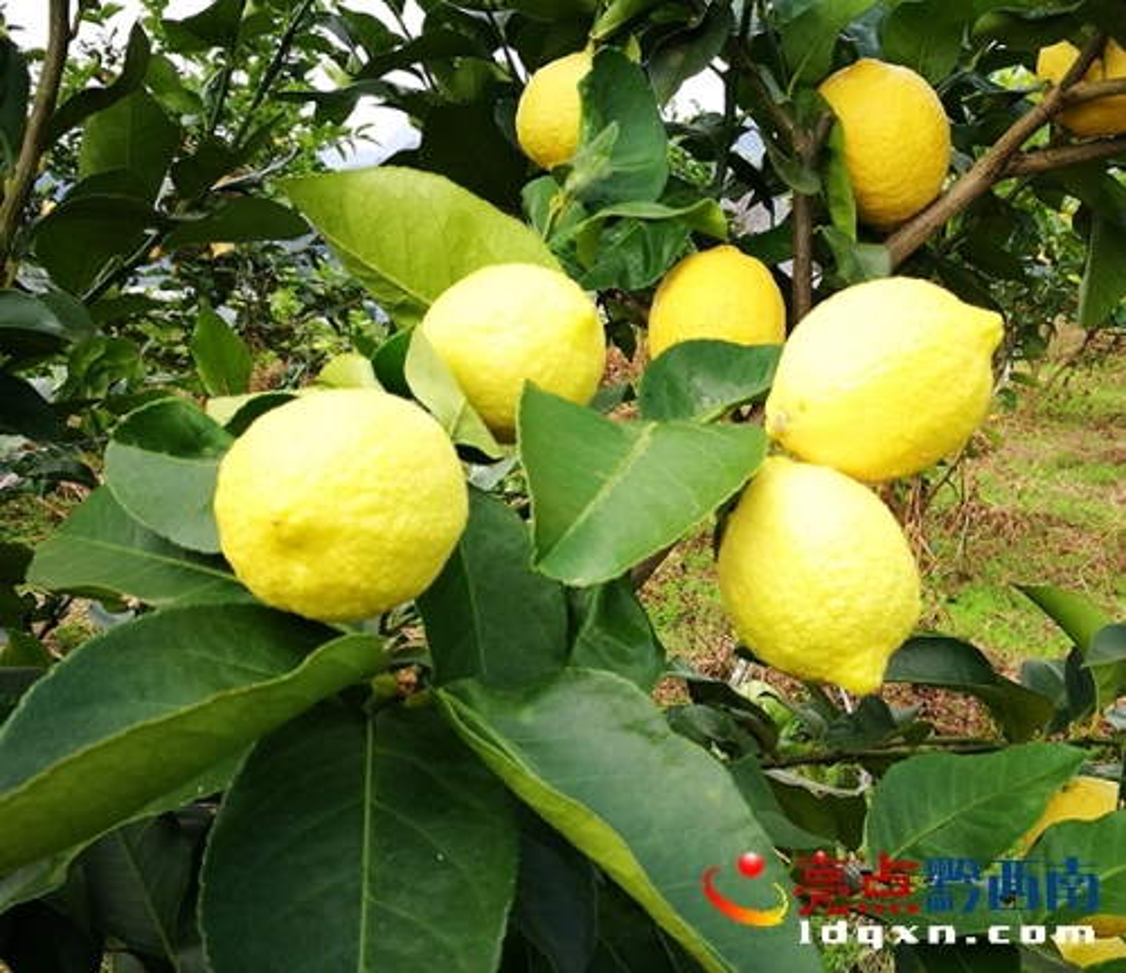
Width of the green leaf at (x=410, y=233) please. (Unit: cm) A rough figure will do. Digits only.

5

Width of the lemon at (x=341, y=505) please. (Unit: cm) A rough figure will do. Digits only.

7

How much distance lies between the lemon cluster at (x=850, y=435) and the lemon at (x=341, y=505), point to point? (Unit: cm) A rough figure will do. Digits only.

16

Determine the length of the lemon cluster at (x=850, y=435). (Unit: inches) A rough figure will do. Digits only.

5

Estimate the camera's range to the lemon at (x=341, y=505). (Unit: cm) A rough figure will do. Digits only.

44

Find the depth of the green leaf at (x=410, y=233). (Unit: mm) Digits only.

539

